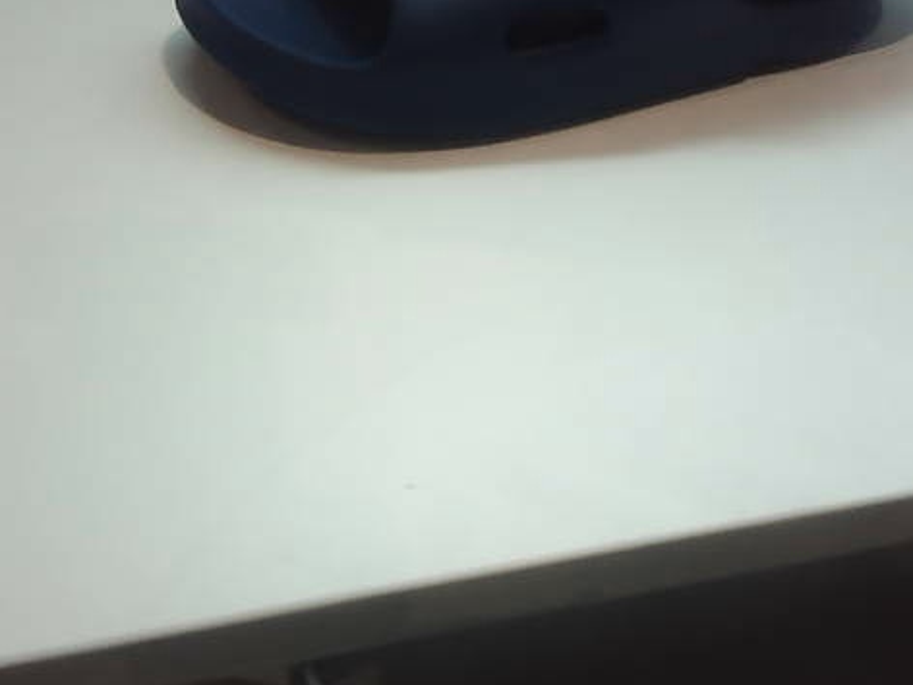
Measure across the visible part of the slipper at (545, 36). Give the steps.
Actual span ~ 25.5 cm
Endpoints: (196, 36), (863, 36)
Apparent span = 863 - 196 = 667 px
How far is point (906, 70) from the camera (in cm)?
34.7
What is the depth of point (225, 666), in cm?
18.0
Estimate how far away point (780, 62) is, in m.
0.337
